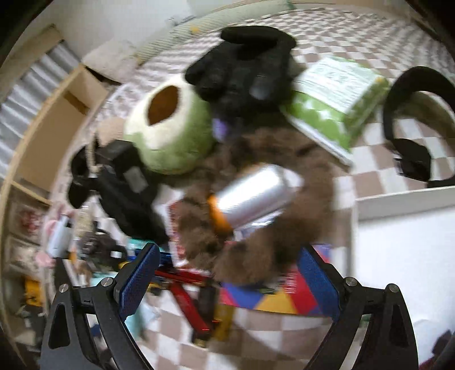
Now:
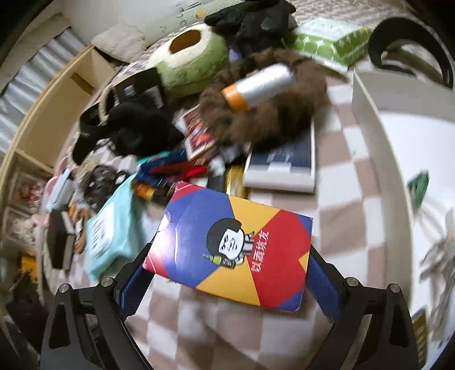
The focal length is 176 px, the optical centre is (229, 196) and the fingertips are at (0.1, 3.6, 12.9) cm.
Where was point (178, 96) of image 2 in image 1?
[161, 173]
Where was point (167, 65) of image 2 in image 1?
[145, 142]
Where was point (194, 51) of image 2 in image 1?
[172, 127]
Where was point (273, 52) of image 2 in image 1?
[269, 137]
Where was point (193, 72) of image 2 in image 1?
[172, 158]
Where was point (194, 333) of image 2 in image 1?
out of view
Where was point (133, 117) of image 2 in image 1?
[114, 198]
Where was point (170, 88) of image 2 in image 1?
[150, 169]
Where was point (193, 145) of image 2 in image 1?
[178, 252]
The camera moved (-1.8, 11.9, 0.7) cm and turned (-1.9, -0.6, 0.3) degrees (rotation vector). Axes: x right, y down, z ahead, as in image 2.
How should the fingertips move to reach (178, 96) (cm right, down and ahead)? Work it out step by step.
In image 1: (161, 173)
Lens distortion: too large to triangulate
Depth by eye ≈ 24.6 cm
Right of the camera ≈ -8.3 cm
Down from the camera ≈ -16.4 cm
From the fingertips = (right, down, depth) - fingertips = (-8.3, -16.4, 24.6) - (0.1, 3.6, 12.9) = (-8.4, -20.0, 11.7) cm
Is that point where the fingertips would close? no
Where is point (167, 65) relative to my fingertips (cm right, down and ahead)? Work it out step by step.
In image 1: (145, 142)
Lens distortion: too large to triangulate
Depth by eye ≈ 19.9 cm
Right of the camera ≈ -9.3 cm
Down from the camera ≈ -19.7 cm
From the fingertips = (right, down, depth) - fingertips = (-9.3, -19.7, 19.9) - (0.1, 3.6, 12.9) = (-9.4, -23.3, 7.0) cm
Is that point where the fingertips would close? no
